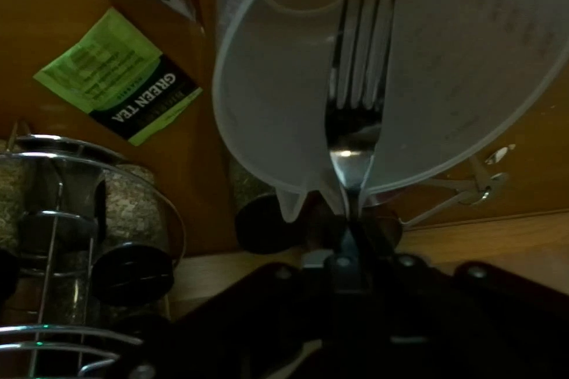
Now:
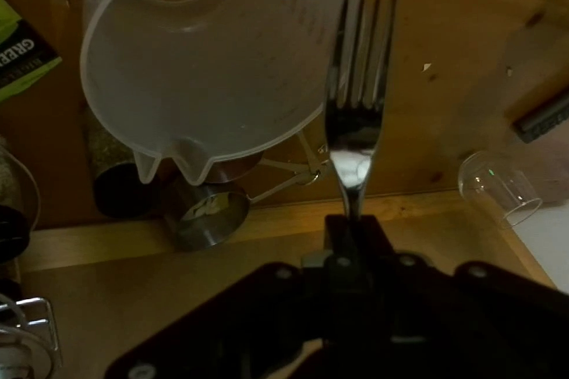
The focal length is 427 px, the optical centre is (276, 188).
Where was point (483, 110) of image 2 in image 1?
out of view
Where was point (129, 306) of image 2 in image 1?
hidden
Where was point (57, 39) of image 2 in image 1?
[197, 69]
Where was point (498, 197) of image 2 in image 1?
out of view
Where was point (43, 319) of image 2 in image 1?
hidden
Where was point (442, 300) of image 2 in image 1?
on the gripper
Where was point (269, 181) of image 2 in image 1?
[424, 201]
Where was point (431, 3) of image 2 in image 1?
out of view
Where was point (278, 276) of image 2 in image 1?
on the gripper
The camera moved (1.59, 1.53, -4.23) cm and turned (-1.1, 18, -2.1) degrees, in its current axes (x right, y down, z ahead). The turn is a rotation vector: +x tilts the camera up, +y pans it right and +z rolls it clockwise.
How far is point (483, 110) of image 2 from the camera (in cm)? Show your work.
Match in image 1: out of view, so can't triangulate
Estimated depth ≈ 56.7 cm
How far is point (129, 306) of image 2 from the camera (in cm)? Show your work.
Match in image 1: hidden, so can't triangulate
Estimated depth ≈ 40.2 cm
